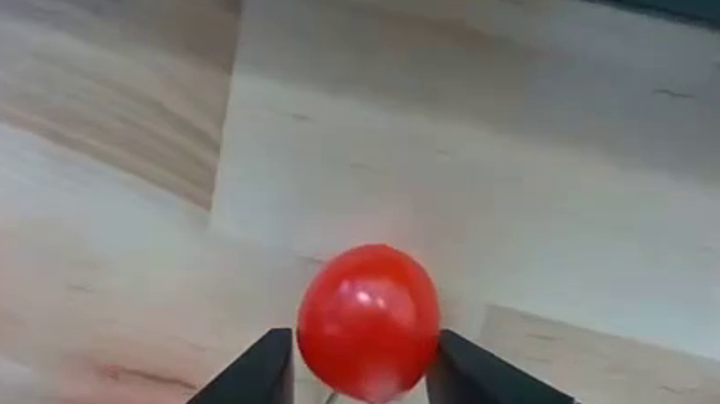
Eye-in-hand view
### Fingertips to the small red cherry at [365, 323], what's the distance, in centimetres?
1.3 centimetres.

